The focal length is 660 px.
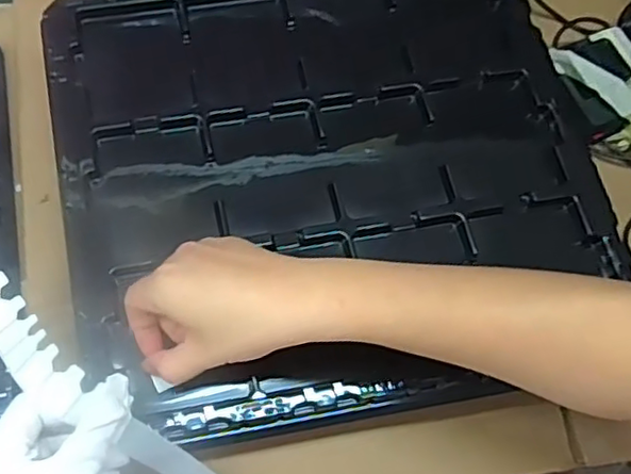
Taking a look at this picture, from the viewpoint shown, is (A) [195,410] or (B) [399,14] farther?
(B) [399,14]

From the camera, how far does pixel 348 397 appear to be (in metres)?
0.416

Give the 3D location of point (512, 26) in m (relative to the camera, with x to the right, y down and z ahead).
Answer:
(0.151, -0.164, 0.544)

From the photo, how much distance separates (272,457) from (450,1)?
0.379 m

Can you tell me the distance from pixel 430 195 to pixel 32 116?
1.090 feet

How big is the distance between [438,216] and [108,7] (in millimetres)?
294

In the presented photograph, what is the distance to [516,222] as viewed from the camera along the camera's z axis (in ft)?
1.585

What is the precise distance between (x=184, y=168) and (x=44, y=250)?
137 millimetres

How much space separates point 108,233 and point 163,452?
15.2 centimetres

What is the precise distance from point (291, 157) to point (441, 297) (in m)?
0.179

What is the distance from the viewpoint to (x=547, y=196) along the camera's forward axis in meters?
0.488

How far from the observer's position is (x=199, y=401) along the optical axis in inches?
15.97

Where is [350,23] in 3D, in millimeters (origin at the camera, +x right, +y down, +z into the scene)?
(27, -173, 552)

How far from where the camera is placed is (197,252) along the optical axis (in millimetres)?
372

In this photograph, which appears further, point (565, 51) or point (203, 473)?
point (565, 51)

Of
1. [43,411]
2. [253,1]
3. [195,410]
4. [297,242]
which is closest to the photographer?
[43,411]

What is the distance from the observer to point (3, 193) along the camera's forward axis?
1.624 ft

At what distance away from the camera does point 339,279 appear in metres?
0.356

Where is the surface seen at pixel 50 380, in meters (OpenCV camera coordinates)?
(-0.146, 0.079, 0.344)

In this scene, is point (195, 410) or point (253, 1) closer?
point (195, 410)

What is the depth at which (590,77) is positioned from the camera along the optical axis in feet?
1.834

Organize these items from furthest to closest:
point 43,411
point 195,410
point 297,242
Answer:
1. point 297,242
2. point 195,410
3. point 43,411

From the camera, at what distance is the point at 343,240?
1.493ft
